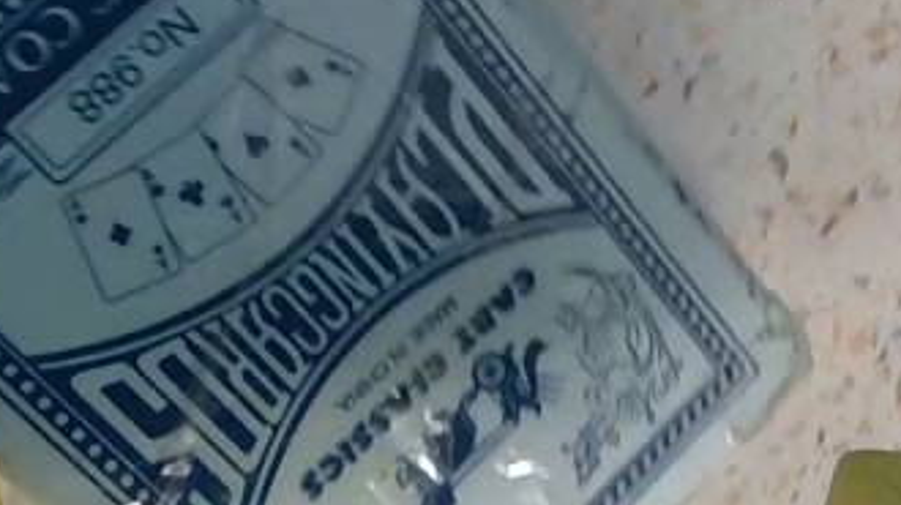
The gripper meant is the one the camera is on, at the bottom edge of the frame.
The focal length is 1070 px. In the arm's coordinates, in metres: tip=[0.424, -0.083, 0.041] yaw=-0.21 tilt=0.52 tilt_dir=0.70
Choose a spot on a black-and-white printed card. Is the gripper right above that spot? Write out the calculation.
Black-and-white printed card: at (217, 167)
Going straight down, the gripper lands at: (378, 463)
Offset right in the picture ≈ -0.015 m
Offset up in the picture ≈ 0.028 m
Picture right, in the arm's axes = (cos(yaw), sin(yaw)) = (cos(-0.21), sin(-0.21)) = (0.978, -0.208)
Picture up, in the arm's axes = (-sin(yaw), cos(yaw)) = (0.208, 0.978)
Move = offset right · picture right + offset up · picture up = -0.015 · (0.978, -0.208) + 0.028 · (0.208, 0.978) = (-0.009, 0.031) m
Goal = tip + move = (0.424, -0.083) + (-0.009, 0.031) = (0.415, -0.052) m
Distance to move = √((-0.009)² + 0.031²) = 0.032 m
Lined up (within 0.02 m)? 0.032 ≥ 0.02, so no
